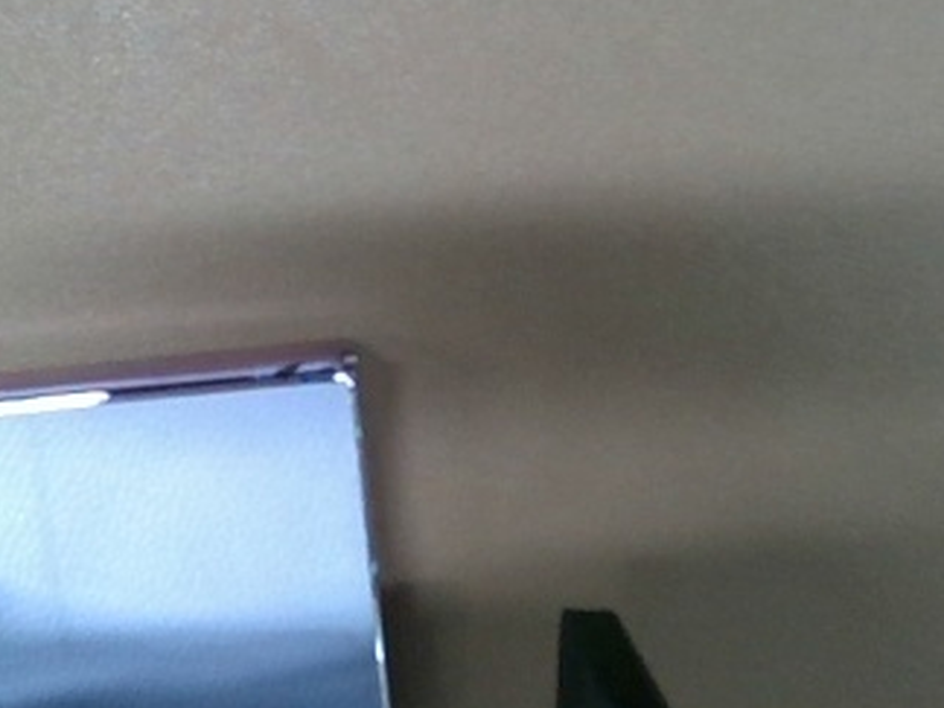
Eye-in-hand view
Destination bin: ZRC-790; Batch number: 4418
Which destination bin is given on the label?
The destination bin is ZRC-790.
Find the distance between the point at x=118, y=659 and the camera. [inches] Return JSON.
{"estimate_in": 6.2}
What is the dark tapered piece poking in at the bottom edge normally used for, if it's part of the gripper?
gripping objects
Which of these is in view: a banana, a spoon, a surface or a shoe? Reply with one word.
Surface
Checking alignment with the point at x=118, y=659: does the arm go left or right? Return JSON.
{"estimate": "left"}
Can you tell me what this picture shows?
A blurry close-up shows the corner of a shiny, bluish flat object on a plain brownish-grey surface, with a dark tapered tip at the bottom edge.
